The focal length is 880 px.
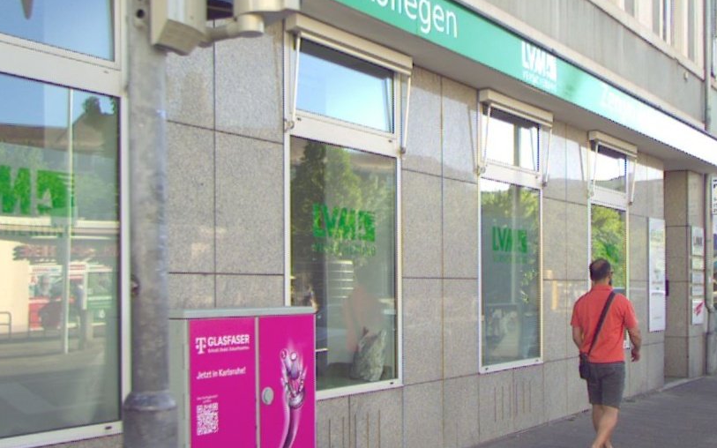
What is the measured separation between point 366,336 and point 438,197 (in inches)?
53.4

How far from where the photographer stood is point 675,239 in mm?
14227

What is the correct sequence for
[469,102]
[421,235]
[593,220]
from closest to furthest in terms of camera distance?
[421,235]
[469,102]
[593,220]

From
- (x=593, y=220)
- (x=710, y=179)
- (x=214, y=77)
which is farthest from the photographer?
(x=710, y=179)

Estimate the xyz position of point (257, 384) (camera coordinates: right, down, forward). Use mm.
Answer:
(-601, 915, 5128)

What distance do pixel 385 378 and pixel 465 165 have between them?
86.8 inches

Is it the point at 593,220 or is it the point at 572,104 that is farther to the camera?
the point at 593,220

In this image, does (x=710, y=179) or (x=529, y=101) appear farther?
(x=710, y=179)

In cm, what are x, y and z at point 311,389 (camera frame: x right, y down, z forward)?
(-30, 102, 555)

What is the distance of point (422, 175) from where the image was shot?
7.43m

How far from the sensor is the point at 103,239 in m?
5.00

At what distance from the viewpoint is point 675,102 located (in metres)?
13.3

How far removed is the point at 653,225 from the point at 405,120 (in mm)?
6412

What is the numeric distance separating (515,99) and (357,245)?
2.73 m

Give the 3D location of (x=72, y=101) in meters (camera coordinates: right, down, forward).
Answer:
(-1.71, -0.70, 5.27)

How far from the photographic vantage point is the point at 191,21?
2495 mm

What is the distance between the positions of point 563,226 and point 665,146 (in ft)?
11.7

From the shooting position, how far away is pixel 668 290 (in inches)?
504

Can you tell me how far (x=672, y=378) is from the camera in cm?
1299

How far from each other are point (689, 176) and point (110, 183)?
1134 centimetres

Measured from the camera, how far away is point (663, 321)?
1257 cm

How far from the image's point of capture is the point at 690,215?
15208 mm

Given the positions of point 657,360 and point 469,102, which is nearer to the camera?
point 469,102
